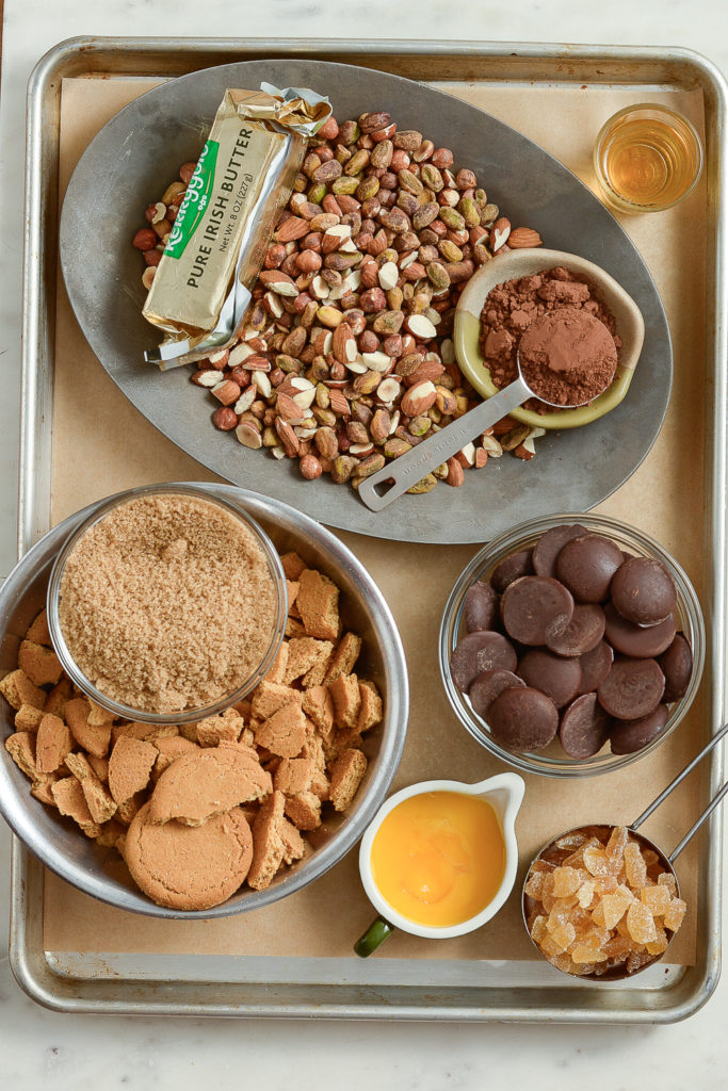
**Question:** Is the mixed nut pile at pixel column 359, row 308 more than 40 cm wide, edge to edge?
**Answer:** no

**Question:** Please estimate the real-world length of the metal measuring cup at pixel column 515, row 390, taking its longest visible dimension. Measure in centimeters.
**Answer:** 15.1 cm

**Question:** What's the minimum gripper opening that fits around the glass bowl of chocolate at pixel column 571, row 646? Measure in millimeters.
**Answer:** 114 mm

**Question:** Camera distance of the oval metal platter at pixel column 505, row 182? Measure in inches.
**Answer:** 23.2 in

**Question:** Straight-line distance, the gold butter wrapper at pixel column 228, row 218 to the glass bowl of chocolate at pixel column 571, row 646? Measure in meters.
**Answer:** 0.236 m

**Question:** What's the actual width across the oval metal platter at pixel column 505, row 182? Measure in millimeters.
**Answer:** 197 mm

